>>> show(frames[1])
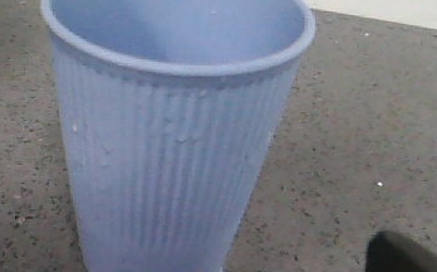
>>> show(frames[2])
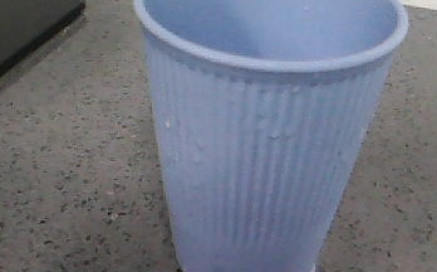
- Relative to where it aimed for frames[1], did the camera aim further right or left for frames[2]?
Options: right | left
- left
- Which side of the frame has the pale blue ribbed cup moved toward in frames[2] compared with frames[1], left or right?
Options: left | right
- right
